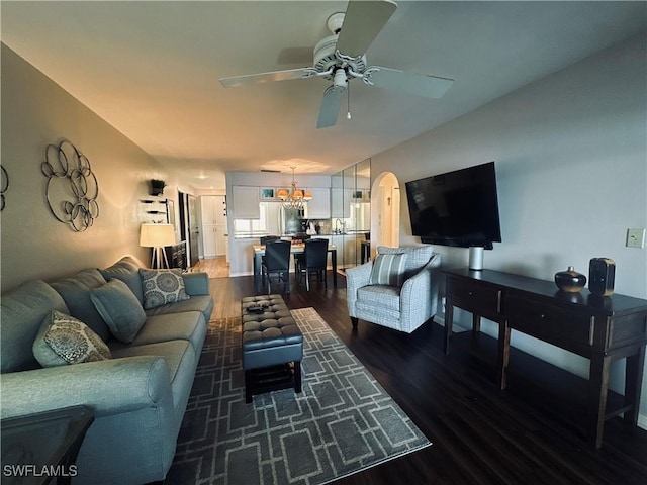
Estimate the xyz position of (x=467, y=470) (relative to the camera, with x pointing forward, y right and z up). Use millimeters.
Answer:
(1386, 749, -1186)

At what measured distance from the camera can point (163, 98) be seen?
7.77 feet

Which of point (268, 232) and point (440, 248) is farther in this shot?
point (268, 232)

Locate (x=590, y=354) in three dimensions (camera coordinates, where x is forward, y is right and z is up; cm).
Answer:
(149, 150, -63)

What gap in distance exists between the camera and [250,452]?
1505mm

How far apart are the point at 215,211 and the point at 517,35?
9300mm

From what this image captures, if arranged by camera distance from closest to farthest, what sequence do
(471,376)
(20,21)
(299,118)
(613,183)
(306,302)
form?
(20,21) < (613,183) < (471,376) < (299,118) < (306,302)

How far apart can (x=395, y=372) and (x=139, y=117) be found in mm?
3589

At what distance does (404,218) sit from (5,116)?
394 centimetres

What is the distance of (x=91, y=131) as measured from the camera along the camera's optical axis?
264 cm

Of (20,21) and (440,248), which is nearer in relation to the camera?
(20,21)

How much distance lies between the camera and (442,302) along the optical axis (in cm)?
329

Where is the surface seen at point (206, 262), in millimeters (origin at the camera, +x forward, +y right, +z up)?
(8516, -3733, -630)

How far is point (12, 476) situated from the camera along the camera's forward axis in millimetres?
807

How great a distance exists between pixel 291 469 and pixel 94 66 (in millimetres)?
2867

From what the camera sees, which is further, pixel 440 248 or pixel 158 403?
pixel 440 248

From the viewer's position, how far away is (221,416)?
1.78 meters

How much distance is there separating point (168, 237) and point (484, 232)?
395 centimetres

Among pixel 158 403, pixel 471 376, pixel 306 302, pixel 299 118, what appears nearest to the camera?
pixel 158 403

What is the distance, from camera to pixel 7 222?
166 cm

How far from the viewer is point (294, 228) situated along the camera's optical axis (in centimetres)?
692

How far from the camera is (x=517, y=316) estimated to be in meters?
1.88

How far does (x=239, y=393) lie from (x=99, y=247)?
213cm
